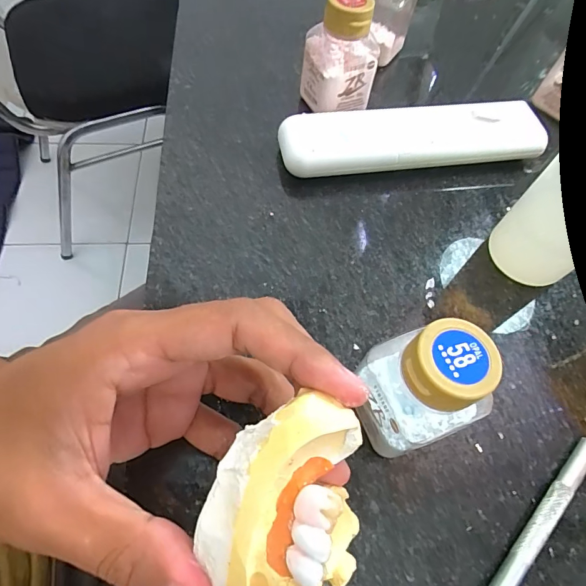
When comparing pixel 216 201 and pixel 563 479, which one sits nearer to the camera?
pixel 563 479

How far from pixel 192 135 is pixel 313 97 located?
9.1 cm

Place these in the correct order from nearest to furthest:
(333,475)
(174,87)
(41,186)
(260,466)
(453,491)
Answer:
(260,466) < (333,475) < (453,491) < (174,87) < (41,186)

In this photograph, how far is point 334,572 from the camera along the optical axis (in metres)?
0.13

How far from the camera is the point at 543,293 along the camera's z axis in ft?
0.76

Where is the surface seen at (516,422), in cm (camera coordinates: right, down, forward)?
(11.1, 6.4, 19.7)

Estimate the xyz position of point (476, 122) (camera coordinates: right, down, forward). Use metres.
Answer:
(0.125, -0.116, 0.272)

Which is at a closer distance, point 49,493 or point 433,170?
point 49,493

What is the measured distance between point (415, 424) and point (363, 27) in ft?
0.76

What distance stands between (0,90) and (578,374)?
44.01 inches

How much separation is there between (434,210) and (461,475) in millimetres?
158

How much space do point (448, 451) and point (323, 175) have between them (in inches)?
6.97

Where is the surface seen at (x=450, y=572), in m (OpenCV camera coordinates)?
(0.065, 0.116, 0.164)

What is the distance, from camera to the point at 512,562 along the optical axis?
0.533 ft

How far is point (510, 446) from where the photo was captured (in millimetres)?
190

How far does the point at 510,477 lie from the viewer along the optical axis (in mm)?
184

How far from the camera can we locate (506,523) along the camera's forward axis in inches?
6.88

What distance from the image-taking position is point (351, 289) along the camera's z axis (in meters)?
0.23

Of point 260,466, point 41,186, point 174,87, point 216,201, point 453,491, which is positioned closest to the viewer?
point 260,466

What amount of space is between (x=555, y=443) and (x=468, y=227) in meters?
0.13

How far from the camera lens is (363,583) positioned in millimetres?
160

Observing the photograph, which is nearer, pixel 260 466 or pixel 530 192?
pixel 260 466

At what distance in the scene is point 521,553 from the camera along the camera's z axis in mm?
164
